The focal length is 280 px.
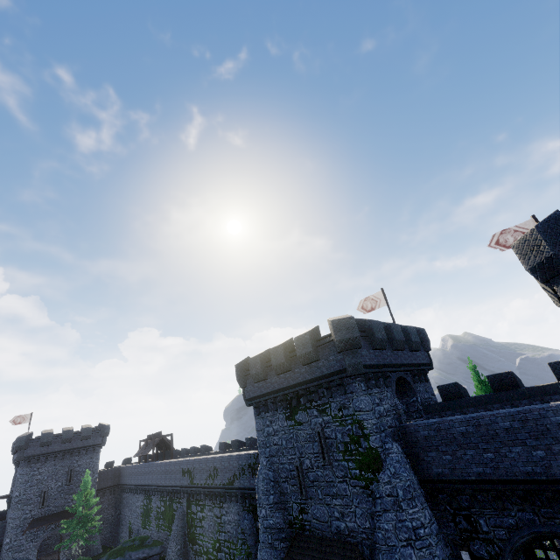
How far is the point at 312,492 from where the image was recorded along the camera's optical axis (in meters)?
16.2

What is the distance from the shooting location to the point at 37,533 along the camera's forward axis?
3812 centimetres

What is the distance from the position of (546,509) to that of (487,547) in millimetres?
3269

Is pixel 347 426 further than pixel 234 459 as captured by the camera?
No

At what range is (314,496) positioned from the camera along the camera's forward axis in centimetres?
1611

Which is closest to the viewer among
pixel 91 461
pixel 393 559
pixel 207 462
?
pixel 393 559

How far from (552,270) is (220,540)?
1309 inches

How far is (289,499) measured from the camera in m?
17.4

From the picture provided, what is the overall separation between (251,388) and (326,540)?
9.67 m

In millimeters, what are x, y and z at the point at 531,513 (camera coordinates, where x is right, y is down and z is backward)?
(10697, 9916, -11906)

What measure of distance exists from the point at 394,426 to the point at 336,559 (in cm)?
694

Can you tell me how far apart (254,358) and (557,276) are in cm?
1716

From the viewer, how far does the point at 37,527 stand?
3797 cm

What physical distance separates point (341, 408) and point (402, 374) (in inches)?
229

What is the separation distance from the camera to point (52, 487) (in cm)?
4094

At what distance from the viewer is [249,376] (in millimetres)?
21703

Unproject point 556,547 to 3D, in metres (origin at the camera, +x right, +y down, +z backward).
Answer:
(12.93, 12.52, -13.11)

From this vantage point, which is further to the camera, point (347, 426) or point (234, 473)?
point (234, 473)

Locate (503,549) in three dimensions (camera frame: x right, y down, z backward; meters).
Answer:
(9.86, 11.86, -12.34)

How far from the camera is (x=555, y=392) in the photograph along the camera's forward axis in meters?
14.2

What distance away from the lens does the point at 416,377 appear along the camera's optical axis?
20188 mm

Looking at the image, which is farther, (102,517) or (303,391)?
(102,517)

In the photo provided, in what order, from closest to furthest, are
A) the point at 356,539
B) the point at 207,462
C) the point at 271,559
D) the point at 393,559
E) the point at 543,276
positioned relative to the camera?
the point at 543,276 < the point at 393,559 < the point at 356,539 < the point at 271,559 < the point at 207,462
